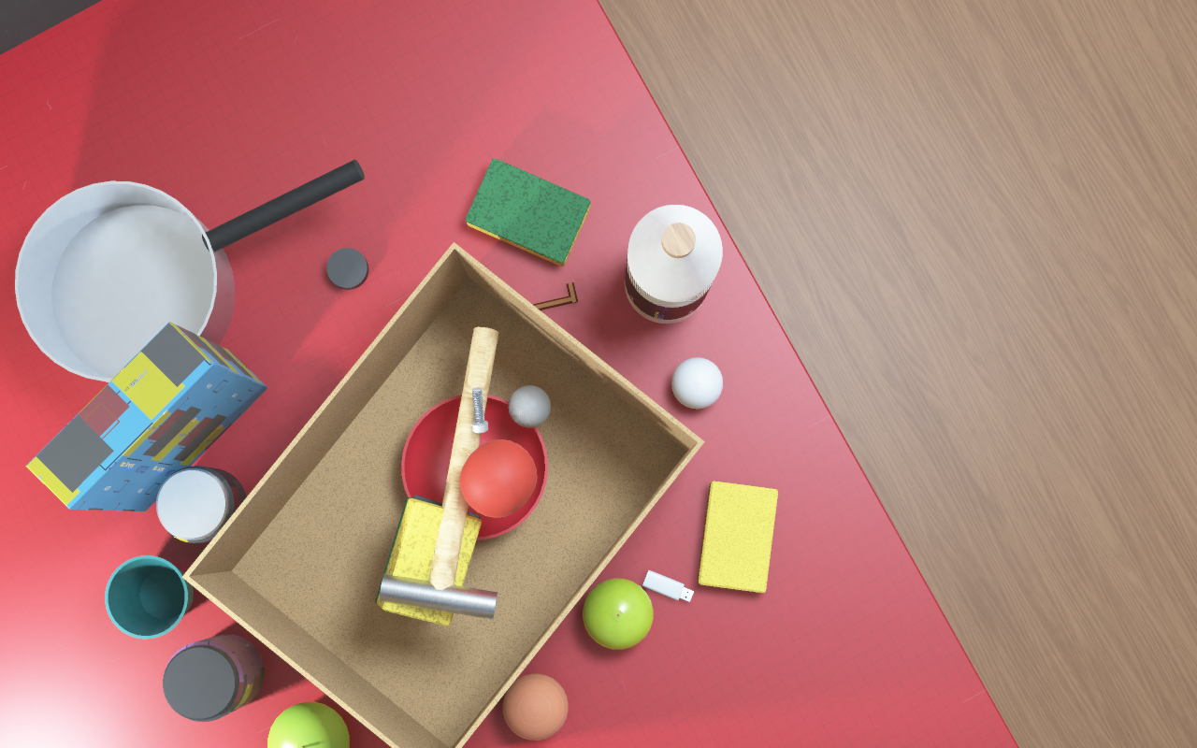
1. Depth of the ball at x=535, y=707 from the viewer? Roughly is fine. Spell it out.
One hundred ninety-eight centimetres.
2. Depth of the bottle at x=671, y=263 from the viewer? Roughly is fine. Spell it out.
One hundred eighty centimetres.
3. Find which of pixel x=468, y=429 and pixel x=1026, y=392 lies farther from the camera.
Pixel x=1026, y=392.
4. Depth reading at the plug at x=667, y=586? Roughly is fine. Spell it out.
Two hundred five centimetres.
